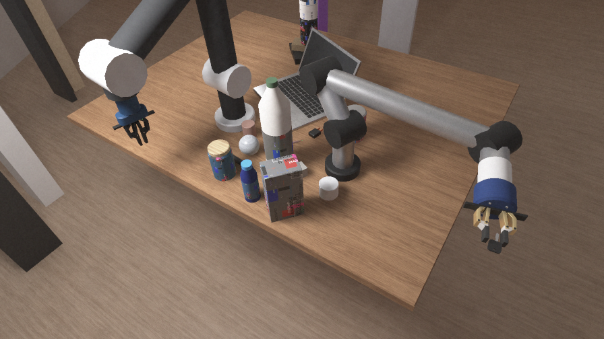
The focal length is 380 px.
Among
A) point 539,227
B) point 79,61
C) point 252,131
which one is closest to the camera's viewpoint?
point 79,61

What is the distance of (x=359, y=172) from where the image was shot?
118.4cm

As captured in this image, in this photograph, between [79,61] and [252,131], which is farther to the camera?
[252,131]

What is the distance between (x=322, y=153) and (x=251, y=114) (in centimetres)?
30.0

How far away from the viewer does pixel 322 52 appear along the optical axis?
1.445 meters

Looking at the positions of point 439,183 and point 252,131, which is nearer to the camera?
point 439,183

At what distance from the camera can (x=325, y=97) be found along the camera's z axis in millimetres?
1046

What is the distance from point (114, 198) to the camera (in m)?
2.245

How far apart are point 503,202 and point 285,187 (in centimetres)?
49.7

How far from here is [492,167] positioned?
2.801 ft

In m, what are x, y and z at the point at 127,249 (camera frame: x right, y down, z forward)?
(-0.909, 0.415, 2.000)

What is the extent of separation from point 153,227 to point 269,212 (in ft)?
4.249

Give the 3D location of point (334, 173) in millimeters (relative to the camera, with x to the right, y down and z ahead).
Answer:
(98, 13, 1148)

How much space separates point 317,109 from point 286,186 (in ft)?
1.638

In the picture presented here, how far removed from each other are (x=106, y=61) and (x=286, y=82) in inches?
30.08

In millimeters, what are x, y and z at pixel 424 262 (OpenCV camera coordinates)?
(307, 235, 967)

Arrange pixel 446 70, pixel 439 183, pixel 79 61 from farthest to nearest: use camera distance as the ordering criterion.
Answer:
pixel 446 70
pixel 439 183
pixel 79 61

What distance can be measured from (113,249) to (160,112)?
0.956 m

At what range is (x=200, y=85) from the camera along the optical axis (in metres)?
1.557

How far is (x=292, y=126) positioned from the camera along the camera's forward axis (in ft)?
4.395

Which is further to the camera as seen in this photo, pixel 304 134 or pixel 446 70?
pixel 446 70

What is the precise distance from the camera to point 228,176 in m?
1.169

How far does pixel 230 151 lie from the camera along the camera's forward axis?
1.129 meters
